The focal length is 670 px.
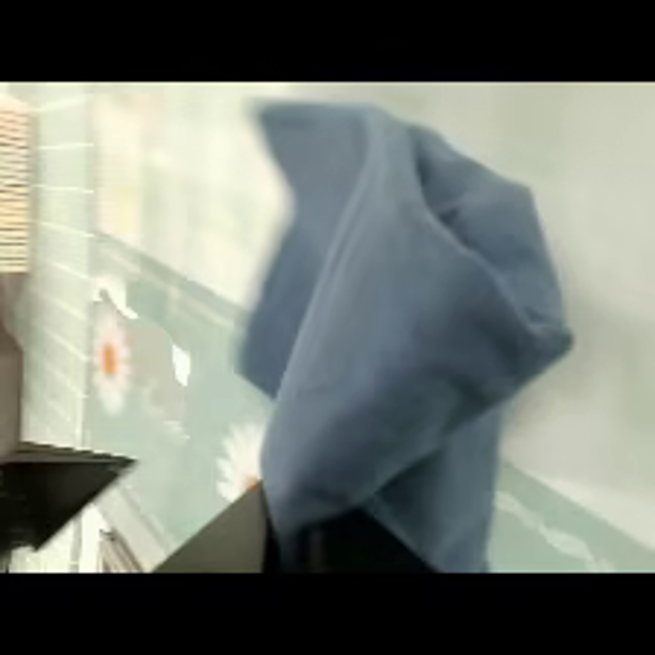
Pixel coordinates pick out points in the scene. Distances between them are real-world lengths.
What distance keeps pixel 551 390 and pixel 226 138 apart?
32.4 cm

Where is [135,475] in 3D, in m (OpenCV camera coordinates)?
(-0.160, 0.120, 0.721)

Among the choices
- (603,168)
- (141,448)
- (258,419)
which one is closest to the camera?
(603,168)

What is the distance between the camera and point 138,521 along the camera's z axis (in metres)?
0.718

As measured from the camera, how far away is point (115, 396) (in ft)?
2.477

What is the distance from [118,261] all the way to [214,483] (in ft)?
0.937

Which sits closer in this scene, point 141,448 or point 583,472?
point 583,472

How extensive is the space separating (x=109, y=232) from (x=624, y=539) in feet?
1.980

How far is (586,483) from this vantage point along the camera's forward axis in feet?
0.937

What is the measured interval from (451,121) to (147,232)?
39.0cm

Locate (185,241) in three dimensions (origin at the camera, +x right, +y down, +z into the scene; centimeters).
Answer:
(-8.6, -10.7, 58.2)

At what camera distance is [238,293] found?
20.33 inches

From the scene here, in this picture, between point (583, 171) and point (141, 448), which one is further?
point (141, 448)

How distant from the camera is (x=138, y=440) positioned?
705mm

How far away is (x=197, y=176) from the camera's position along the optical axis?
55.3 cm

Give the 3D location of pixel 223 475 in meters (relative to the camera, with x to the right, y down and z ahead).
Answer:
(-0.050, 0.092, 0.554)

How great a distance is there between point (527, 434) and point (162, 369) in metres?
0.410

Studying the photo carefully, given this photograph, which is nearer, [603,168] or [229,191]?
[603,168]

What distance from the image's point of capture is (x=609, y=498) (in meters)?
0.278

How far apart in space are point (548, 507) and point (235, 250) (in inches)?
11.98

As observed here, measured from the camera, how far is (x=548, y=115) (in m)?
0.278

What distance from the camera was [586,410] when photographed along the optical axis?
0.283 metres

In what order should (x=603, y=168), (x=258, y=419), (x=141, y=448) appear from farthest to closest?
(x=141, y=448) > (x=258, y=419) > (x=603, y=168)
